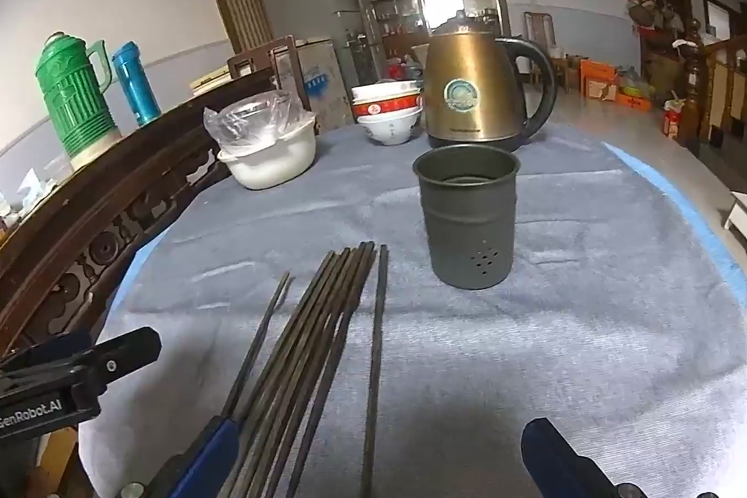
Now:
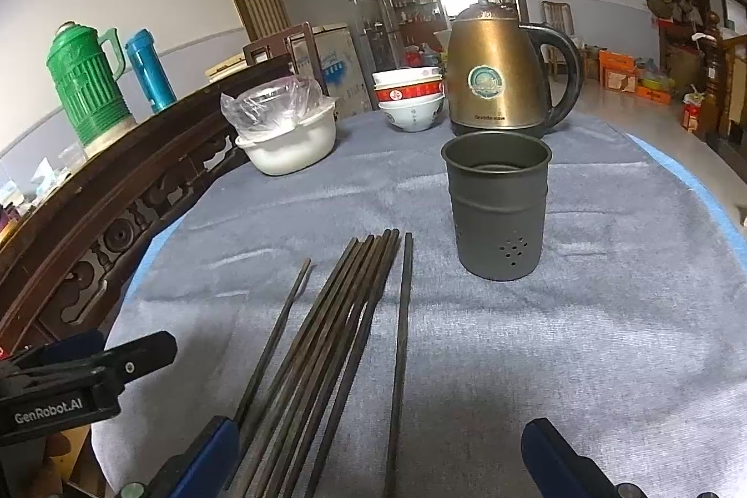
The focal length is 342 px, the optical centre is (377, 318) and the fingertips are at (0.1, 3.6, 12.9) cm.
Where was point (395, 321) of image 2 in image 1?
[370, 330]
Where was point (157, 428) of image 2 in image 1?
[142, 437]
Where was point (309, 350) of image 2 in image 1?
[287, 359]
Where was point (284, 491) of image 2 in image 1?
[265, 494]
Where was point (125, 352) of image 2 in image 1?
[106, 351]
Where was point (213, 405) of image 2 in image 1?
[196, 413]
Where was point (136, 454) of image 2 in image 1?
[122, 462]
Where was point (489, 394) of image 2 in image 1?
[461, 398]
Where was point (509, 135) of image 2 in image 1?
[480, 147]
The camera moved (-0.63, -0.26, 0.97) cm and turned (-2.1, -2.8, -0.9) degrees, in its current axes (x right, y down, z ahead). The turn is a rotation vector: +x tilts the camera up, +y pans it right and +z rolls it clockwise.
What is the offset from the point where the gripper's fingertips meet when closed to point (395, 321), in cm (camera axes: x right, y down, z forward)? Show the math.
Match in image 1: (370, 330)
Lens distortion: small
With the camera's turn undone = (370, 330) rotated by (2.1, 2.8, 0.9) degrees = (387, 317)
Disparity in x = 387 - 395 = -8 px, too small to triangulate
Depth by eye: about 26.4 cm
Right of the camera = (x - centre x) * depth / focal length = (395 - 377) * 26.4 / 342 = 1.4 cm
Down from the camera = (y - centre y) * depth / focal length = (321 - 318) * 26.4 / 342 = 0.2 cm
Offset = (right, down, depth) - fingertips = (1.4, 0.2, 26.4) - (0.1, 3.6, 12.9) = (1.3, -3.4, 13.5) cm
If I closed now, would that point be between the fingertips? no
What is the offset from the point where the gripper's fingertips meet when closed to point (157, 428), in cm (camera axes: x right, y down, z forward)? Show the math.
Match in image 1: (142, 437)
Lens distortion: too large to triangulate
Depth by eye: about 24.7 cm
Right of the camera: about -19.6 cm
Down from the camera: about 9.7 cm
Offset = (right, down, depth) - fingertips = (-19.6, 9.7, 24.7) - (0.1, 3.6, 12.9) = (-19.7, 6.1, 11.8) cm
If I closed now, would that point be between the fingertips? no
